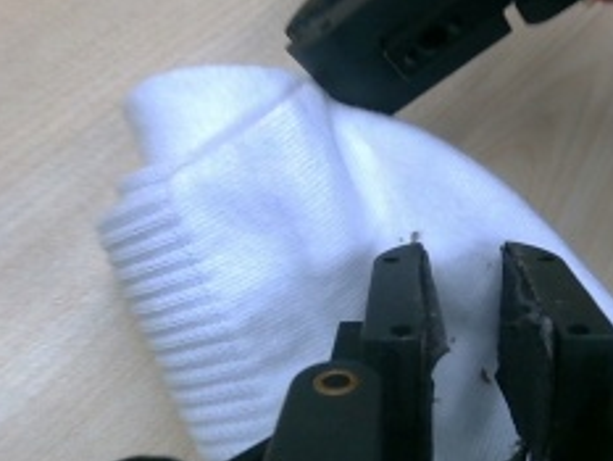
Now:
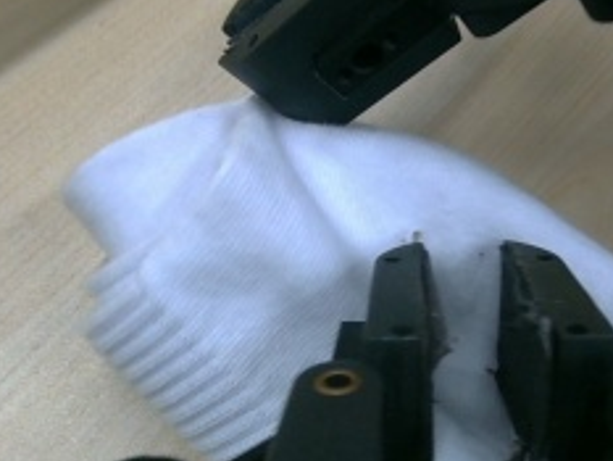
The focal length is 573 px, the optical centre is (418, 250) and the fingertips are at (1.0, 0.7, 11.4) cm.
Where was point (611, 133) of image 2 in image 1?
[545, 106]
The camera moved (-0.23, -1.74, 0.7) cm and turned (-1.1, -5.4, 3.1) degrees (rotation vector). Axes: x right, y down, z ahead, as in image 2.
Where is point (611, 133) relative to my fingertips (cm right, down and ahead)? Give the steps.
Match in image 1: (545, 106)
Lens distortion: small
Corrected for the turn = (545, 106) rotated by (1.1, 5.4, -3.1) degrees = (595, 82)
Shift in y = 82 - 133 = -51 px
Pixels from centre = 82 - 250 = -168 px
Depth = (focal length * move down - pixels from centre * move ahead) / shift = (573 * (-1.74) - (-168) * 0.7) / (-51) = (-997.02 - (-117.6)) / (-51) = -879.42 / (-51) = 17.2 cm
Right of the camera = (x - centre x) * depth / focal length = (611 - 418) * 17.2 / 573 = 5.8 cm
Down from the camera = (y - centre y) * depth / focal length = (133 - 250) * 17.2 / 573 = -3.5 cm
Offset = (right, down, depth) - fingertips = (5.8, -3.5, 17.2) - (1.0, 0.7, 11.4) = (4.8, -4.2, 5.8) cm
Between the fingers? no
